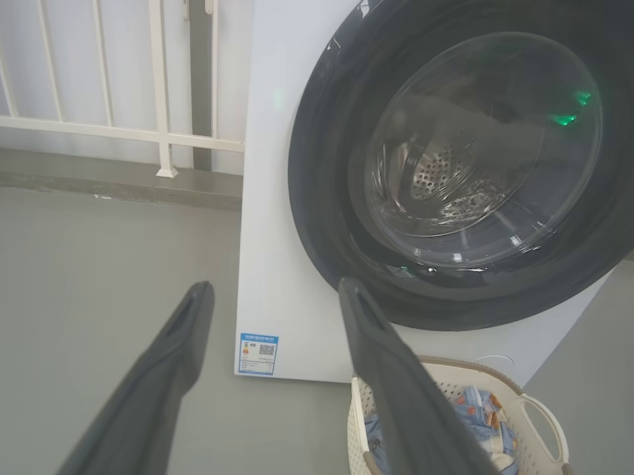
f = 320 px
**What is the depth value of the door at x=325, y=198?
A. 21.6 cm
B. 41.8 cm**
B.

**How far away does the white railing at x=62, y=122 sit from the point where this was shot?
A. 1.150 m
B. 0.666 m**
A.

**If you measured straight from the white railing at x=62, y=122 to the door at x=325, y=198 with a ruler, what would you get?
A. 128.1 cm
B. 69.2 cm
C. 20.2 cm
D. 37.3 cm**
A.

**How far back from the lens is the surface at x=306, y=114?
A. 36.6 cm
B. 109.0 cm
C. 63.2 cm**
A.

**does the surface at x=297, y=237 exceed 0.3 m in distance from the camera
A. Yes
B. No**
A.

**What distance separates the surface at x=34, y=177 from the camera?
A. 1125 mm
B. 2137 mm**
A.

